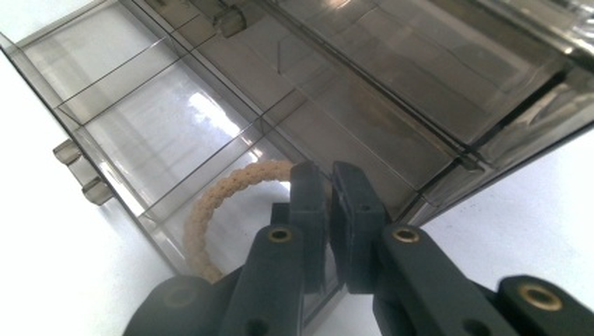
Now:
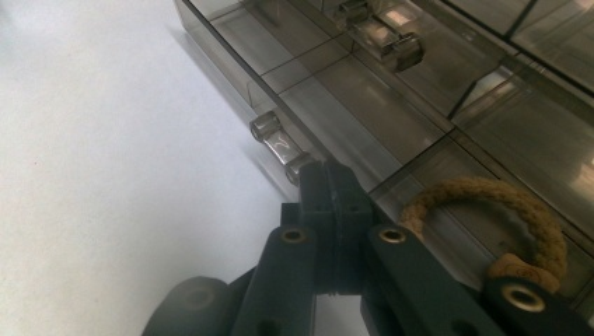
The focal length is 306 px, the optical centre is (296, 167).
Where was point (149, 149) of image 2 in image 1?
[44, 130]
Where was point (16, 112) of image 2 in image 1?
out of view
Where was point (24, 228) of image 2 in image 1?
out of view
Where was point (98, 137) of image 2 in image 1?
out of view
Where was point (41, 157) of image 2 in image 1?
out of view
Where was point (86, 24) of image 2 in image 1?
out of view
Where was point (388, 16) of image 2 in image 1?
out of view
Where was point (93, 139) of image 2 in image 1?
out of view
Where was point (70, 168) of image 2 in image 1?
out of view
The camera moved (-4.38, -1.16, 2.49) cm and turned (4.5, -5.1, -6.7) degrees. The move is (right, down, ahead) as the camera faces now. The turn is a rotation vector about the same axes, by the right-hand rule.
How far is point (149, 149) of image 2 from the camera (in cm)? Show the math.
In image 1: (44, 130)
Lens distortion: small
Without the rotation = (44, 130) rotated by (-4.5, 5.1, 6.7) degrees = (93, 130)
Shift in x = 93 - 149 = -56 px
Pixels from centre = 93 - 296 = -203 px
Depth = (focal length × move right - pixels from centre × move ahead) / shift = (306 × (-4.38) - (-203) × 2.49) / (-56) = (-1340.28 - (-505.47)) / (-56) = -834.81 / (-56) = 14.9 cm
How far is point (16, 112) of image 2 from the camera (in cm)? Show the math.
In image 1: out of view, so can't triangulate
Estimated depth ≈ 15.5 cm
